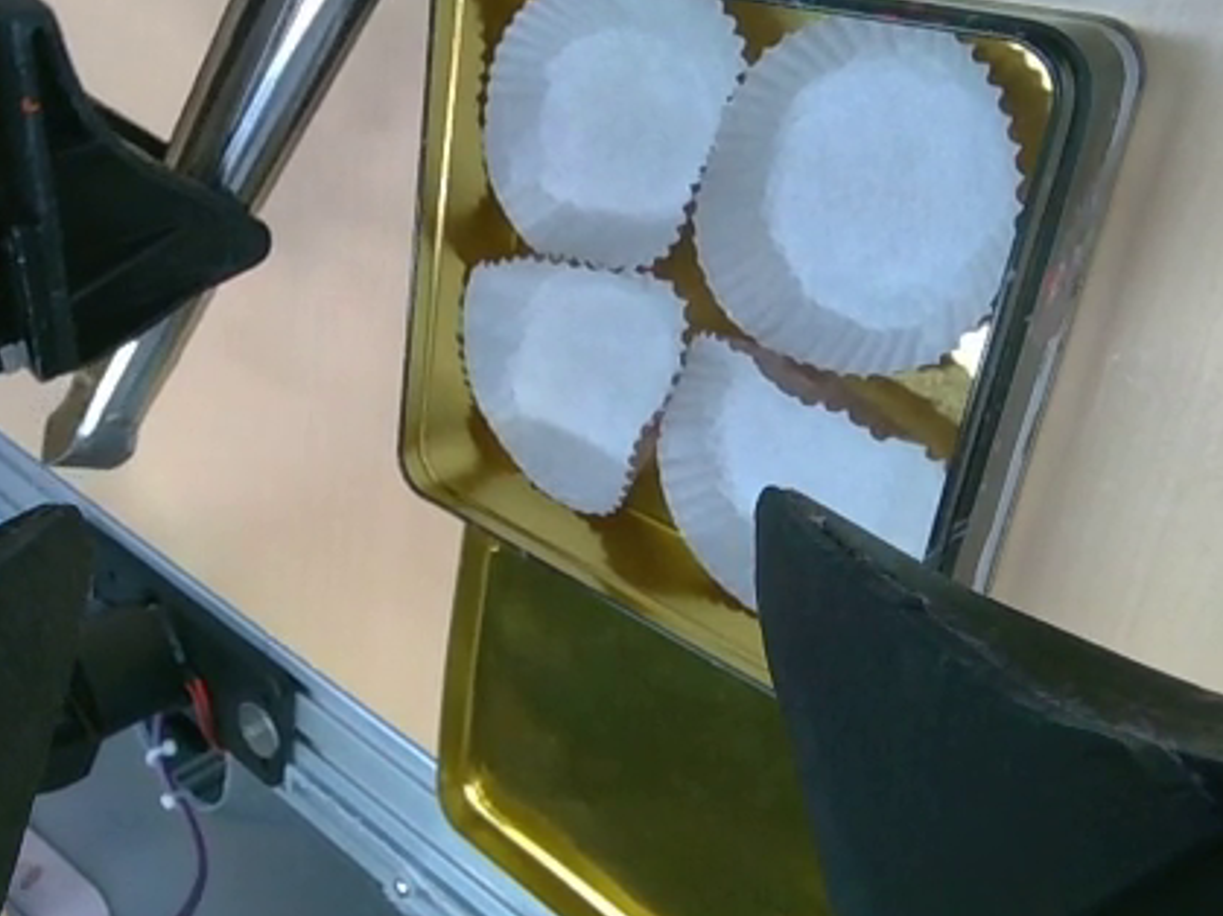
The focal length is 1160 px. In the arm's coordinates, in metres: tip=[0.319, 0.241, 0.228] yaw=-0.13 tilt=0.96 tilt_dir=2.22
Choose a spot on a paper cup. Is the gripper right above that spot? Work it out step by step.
Paper cup: at (856, 196)
Spot straight below the gripper: (963, 320)
Offset right in the image ≈ -0.037 m
Offset up in the image ≈ 0.025 m
Image right, in the arm's axes = (cos(yaw), sin(yaw)) = (cos(-0.13), sin(-0.13)) = (0.992, -0.130)
Image up, in the arm's axes = (-sin(yaw), cos(yaw)) = (0.130, 0.992)
Move = offset right × image right + offset up × image up = -0.037 × (0.992, -0.130) + 0.025 × (0.130, 0.992) = (-0.033, 0.030) m
New position = tip + move = (0.319, 0.241) + (-0.033, 0.030) = (0.286, 0.271) m
Distance to move = √((-0.033)² + 0.030²) = 0.045 m
Lined up (within 0.02 m)? 0.045 ≥ 0.02, so no
